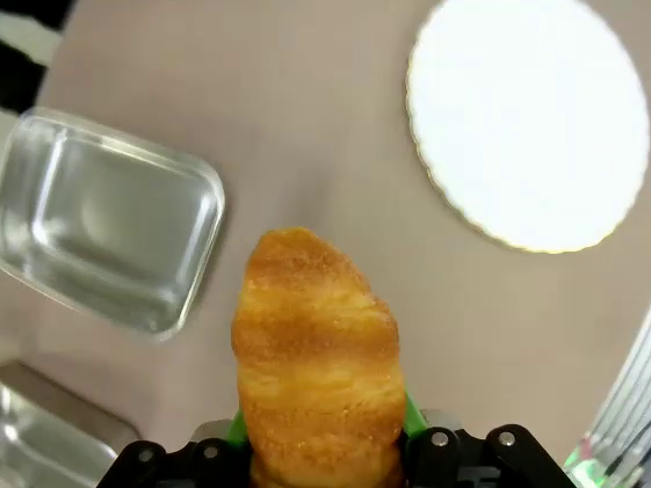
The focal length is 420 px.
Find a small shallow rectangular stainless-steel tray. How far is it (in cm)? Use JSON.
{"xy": [105, 220], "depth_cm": 31.8}
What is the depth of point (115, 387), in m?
0.348
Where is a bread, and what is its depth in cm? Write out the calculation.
Pixel: (316, 350)
Edge pixels: (239, 392), (401, 375)
Size in the image = √((401 - 239)² + (392 - 375)²) = 163 px
Physical size ≈ 4.3 cm
Distance from the camera = focal length × physical size / size in the image = 420 × 4.3 / 163 = 11.1 cm
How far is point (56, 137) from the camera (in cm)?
28.6
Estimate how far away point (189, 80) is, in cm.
29.4
